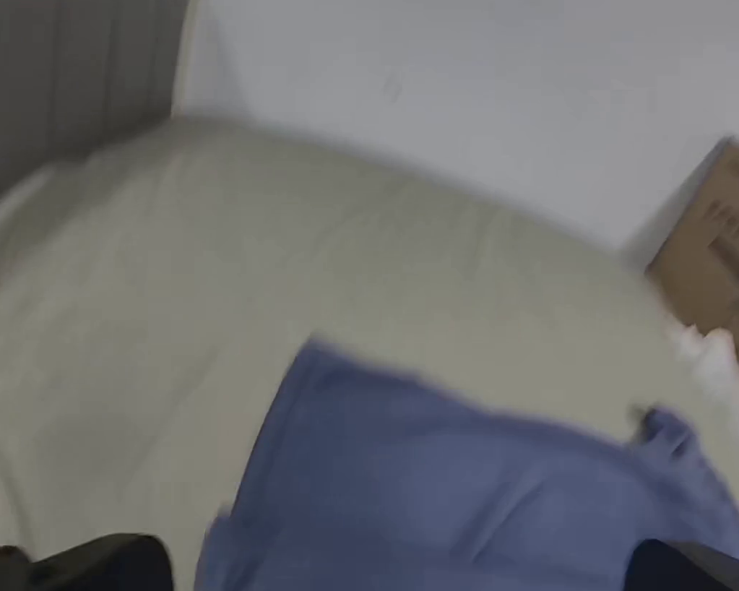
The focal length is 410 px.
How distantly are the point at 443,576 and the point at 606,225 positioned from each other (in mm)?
1150

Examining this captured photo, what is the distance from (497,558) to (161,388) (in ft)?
1.062

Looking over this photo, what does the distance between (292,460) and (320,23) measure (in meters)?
1.033

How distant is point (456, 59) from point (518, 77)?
0.163m

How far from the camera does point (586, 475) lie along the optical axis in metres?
0.355

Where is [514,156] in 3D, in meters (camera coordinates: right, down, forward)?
(0.386, -0.388, 1.039)

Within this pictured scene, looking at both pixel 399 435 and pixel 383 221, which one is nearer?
pixel 399 435

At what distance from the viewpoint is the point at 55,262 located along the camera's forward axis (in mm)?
414

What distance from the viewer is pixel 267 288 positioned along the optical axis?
478 millimetres

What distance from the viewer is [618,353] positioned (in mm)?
595

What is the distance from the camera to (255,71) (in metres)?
1.009

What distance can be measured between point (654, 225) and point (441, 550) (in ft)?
3.975

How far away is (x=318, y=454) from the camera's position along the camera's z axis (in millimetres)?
326

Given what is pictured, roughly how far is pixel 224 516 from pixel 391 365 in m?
0.233

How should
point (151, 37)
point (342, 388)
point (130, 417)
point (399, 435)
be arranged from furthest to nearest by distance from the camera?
point (151, 37) → point (342, 388) → point (399, 435) → point (130, 417)

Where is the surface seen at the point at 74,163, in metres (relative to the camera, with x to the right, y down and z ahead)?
(-0.536, -0.254, 0.609)

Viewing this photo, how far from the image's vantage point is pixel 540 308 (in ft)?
2.054

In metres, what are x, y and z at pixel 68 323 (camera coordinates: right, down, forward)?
(-0.313, 0.019, 0.355)

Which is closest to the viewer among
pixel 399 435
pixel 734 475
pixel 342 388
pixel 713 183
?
pixel 399 435

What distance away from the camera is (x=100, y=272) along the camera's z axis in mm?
425

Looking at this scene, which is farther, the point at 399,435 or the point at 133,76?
the point at 133,76

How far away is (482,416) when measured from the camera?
0.402 metres

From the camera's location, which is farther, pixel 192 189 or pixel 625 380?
pixel 192 189
